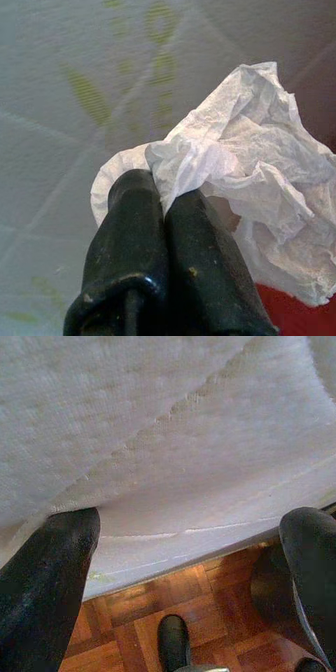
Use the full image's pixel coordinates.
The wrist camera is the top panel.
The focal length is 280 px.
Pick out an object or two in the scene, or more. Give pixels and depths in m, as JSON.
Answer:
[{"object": "crumpled white tissue", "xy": [261, 203], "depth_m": 0.103}]

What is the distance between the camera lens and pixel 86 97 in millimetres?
164

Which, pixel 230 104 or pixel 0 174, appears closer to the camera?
pixel 230 104

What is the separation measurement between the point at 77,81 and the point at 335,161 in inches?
5.16

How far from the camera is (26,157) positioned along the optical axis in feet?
0.589

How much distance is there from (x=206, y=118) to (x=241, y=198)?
31 mm

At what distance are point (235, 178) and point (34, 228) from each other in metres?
0.194

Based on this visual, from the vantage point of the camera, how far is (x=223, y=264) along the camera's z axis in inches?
2.24

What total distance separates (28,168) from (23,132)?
0.030m

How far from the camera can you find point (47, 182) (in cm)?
20.0

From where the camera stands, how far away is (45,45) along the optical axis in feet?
0.449

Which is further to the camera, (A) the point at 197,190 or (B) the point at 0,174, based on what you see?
(B) the point at 0,174

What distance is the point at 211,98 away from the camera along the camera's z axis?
0.102 m

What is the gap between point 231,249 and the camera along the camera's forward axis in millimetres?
62

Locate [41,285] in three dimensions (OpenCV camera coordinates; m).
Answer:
(-0.139, 0.129, 0.298)

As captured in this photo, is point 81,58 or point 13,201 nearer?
point 81,58

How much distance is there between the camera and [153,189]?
73 mm

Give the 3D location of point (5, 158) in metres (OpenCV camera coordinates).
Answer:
(-0.106, -0.006, 0.175)
